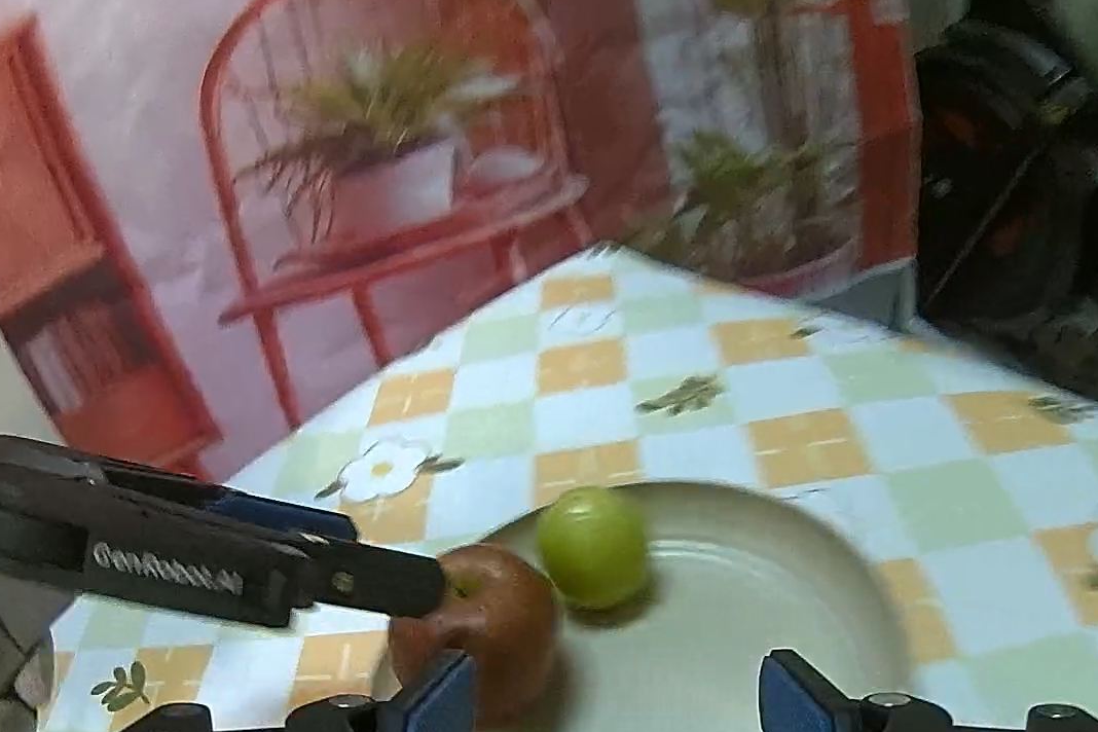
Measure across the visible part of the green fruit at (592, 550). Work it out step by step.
Physical size ≈ 5.0 cm
Edge pixels: (582, 487), (603, 617)
Size in the image = √((603 - 582)² + (617 - 487)²) = 132 px
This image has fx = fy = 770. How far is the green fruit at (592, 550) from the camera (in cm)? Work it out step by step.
Distance = focal length × physical size / size in the image = 770 × 5.0 / 132 = 29.2 cm
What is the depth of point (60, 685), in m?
0.327
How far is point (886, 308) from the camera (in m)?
1.123
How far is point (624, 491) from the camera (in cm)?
31.9
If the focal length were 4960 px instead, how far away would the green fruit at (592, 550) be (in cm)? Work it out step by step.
Distance = focal length × physical size / size in the image = 4960 × 5.0 / 132 = 187.9 cm
